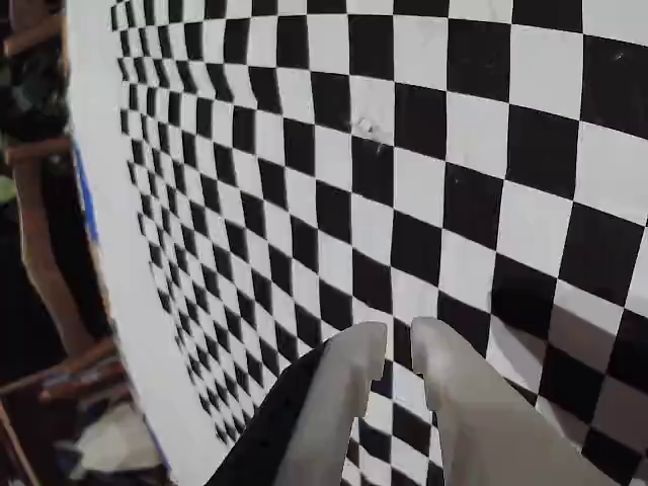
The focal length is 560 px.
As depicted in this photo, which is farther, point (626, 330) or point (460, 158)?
point (460, 158)

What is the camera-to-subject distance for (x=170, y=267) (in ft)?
1.193

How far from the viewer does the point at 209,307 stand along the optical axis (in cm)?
32.8

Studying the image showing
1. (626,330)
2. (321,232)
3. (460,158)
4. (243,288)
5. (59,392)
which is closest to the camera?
(626,330)

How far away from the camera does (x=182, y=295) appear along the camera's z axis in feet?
1.185

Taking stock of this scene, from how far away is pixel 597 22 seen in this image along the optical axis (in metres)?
0.103

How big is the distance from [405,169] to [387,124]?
15 mm

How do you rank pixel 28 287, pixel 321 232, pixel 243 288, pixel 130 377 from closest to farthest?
pixel 321 232 < pixel 243 288 < pixel 130 377 < pixel 28 287

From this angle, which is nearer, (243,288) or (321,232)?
(321,232)

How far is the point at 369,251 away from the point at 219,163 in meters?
0.106

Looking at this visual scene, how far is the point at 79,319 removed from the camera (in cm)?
73.1

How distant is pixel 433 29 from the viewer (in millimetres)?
139

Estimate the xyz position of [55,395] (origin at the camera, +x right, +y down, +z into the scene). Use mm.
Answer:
(-734, 372, 1072)

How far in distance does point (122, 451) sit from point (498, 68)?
4.358 ft

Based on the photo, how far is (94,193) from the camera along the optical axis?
0.499 m

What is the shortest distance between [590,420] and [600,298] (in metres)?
0.039

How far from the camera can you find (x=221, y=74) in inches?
9.05

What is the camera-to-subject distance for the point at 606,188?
0.116 m

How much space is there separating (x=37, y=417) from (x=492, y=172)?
53.18 inches

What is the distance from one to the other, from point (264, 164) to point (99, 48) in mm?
259

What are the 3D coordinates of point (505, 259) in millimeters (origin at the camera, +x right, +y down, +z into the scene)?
(38, 6, 145)

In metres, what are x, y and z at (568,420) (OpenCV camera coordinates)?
(0.059, 0.053, 0.143)
